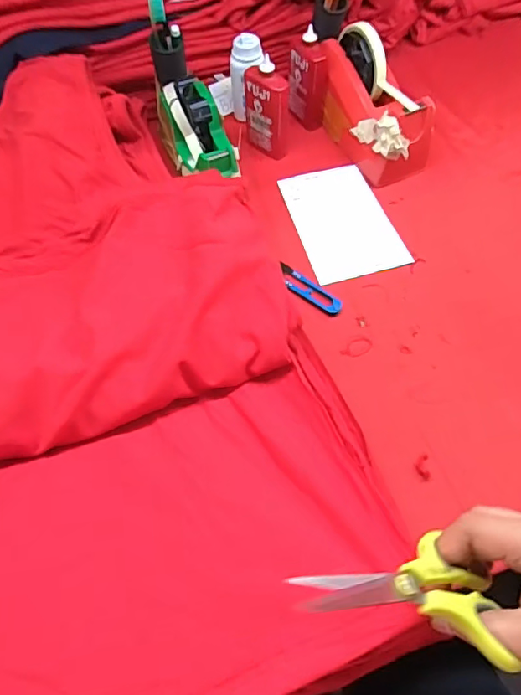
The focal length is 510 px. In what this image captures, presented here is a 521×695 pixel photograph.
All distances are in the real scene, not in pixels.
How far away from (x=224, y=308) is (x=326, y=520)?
0.635ft

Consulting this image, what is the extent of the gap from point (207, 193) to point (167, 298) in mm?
119

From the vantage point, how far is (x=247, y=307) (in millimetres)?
446

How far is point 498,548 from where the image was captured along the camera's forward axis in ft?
0.97

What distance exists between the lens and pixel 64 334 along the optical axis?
441 millimetres

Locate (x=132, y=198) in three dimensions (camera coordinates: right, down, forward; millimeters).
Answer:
(-129, -151, 515)

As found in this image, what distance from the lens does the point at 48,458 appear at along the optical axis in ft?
1.44

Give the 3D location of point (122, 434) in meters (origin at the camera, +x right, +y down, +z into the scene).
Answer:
(-0.121, 0.076, 0.446)

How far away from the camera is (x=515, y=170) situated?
642mm

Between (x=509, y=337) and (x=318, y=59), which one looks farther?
(x=318, y=59)

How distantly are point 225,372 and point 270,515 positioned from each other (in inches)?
5.06

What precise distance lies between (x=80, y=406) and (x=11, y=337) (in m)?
0.09

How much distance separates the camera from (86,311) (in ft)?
1.48

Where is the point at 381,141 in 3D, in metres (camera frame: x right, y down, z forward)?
(0.138, -0.235, 0.579)

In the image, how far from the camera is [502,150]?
66.0 cm

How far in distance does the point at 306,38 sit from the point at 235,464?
0.50 m

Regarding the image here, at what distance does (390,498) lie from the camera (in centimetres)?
44.0

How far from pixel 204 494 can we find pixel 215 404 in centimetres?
8.8

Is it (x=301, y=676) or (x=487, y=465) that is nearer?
(x=301, y=676)

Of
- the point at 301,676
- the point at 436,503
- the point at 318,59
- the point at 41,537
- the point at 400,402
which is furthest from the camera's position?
the point at 318,59

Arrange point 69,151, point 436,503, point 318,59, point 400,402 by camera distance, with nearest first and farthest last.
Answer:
point 436,503 → point 400,402 → point 69,151 → point 318,59

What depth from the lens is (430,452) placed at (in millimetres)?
468

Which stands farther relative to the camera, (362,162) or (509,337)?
(362,162)
